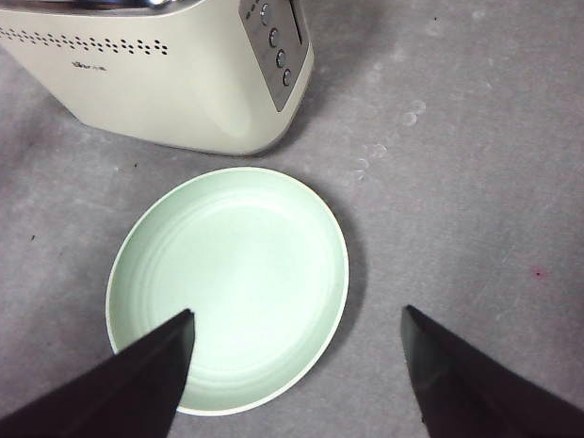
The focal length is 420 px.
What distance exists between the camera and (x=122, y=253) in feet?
1.19

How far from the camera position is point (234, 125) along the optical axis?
13.85 inches

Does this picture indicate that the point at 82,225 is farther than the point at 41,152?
No

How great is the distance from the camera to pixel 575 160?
33.9cm

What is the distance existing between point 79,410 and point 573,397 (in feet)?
1.00

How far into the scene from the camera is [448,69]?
0.40m

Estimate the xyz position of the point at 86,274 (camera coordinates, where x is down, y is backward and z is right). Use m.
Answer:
(0.051, -0.395, -0.189)

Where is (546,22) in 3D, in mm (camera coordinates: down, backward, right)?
(-188, -401, 242)

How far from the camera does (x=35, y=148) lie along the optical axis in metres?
0.48

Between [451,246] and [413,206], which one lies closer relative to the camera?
[451,246]

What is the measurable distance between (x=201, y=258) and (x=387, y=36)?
0.961ft

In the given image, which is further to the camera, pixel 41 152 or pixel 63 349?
pixel 41 152

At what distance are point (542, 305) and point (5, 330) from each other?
1.466 ft

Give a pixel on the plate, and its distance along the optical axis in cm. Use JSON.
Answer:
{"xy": [235, 267], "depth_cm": 36.3}

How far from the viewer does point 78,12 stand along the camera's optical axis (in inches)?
10.92

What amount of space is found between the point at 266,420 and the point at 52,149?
0.37 m

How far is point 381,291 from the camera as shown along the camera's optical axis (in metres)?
0.33

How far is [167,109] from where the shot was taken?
1.151 feet
